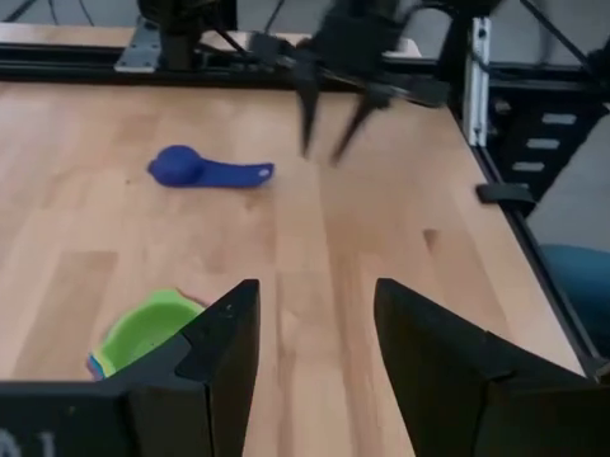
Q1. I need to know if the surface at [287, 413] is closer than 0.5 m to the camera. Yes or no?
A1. Yes

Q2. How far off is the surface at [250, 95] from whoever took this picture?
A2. 0.533 m

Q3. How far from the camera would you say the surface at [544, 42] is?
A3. 2.549 m

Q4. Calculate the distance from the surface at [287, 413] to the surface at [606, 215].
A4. 1.744 m

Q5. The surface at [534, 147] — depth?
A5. 0.622 m

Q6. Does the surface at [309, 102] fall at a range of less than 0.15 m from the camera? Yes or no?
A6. No

